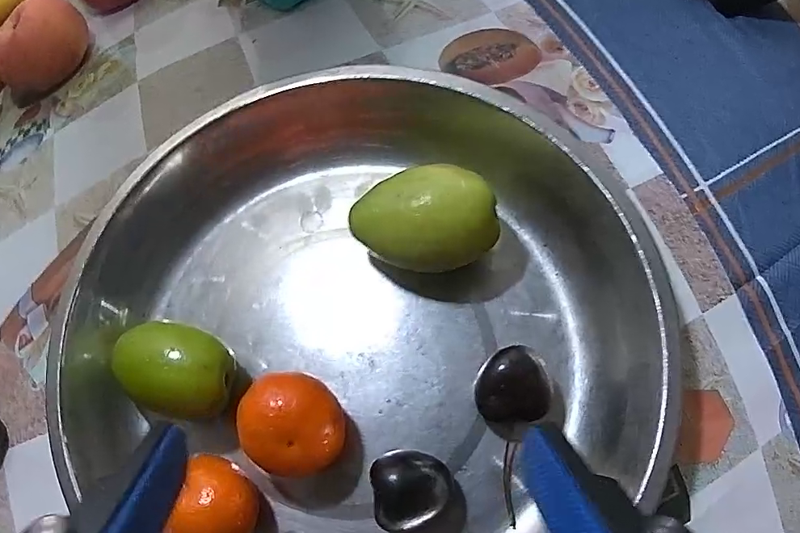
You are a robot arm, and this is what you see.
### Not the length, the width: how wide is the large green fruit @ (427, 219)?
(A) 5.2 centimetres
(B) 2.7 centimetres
A

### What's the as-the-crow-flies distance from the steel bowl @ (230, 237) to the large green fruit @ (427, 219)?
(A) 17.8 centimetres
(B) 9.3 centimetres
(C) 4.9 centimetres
B

